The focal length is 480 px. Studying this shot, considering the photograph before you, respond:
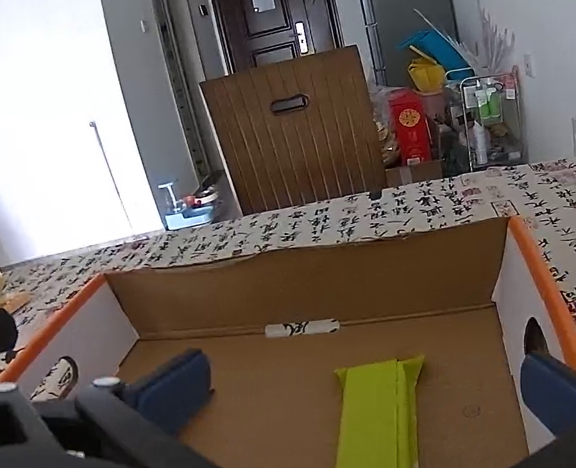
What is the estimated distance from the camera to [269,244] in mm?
520

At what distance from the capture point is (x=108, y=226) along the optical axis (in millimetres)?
2864

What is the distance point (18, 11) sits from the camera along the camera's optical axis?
234.1 centimetres

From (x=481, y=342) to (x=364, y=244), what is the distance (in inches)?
3.92

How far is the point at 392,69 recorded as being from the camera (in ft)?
8.941

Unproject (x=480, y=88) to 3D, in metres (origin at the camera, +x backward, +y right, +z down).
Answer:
(-1.644, 0.710, -0.556)

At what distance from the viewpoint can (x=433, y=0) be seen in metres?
2.522

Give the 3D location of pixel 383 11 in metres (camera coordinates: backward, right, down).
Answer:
(-2.606, 0.533, -1.335)

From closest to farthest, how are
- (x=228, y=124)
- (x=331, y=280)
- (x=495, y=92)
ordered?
1. (x=331, y=280)
2. (x=228, y=124)
3. (x=495, y=92)

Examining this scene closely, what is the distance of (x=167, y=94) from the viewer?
3.194 metres

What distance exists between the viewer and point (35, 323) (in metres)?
0.497

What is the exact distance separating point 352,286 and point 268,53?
4.422 m

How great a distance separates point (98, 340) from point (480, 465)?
0.944 feet

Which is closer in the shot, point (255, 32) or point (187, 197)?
point (187, 197)

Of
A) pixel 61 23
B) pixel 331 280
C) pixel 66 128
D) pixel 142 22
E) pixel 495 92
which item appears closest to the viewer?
pixel 331 280

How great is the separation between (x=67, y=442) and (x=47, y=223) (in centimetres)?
322.6

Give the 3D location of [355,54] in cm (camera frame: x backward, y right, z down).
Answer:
(-108.7, 15.2, -43.3)

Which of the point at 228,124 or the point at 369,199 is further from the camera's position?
the point at 228,124

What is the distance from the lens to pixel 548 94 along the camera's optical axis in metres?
1.422

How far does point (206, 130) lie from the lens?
385.2 cm

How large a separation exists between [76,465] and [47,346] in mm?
283

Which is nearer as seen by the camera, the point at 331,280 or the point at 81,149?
the point at 331,280

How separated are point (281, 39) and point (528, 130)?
3149 mm
